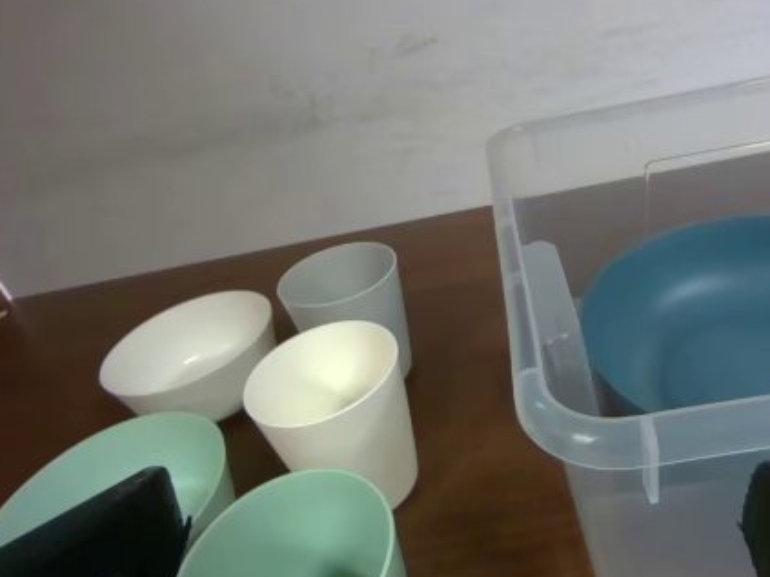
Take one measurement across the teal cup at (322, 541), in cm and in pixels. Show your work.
Real span ≈ 7.0 cm
Edge pixels: (197, 541), (395, 541)
Span in the image = 395 − 197 = 198 px
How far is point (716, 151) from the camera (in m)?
0.377
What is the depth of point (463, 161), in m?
0.618
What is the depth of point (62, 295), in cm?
68.2
